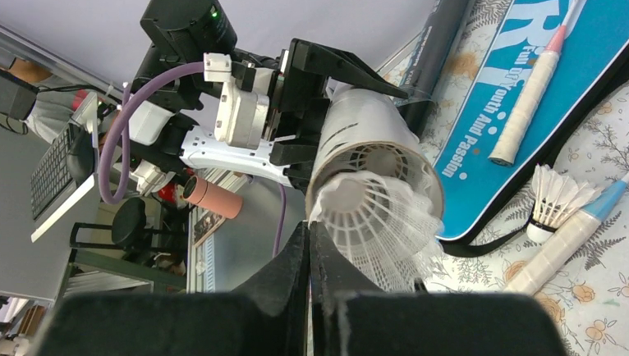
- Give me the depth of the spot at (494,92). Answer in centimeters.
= 52.2
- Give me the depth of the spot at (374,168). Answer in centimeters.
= 18.6
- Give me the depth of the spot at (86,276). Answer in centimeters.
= 216.0
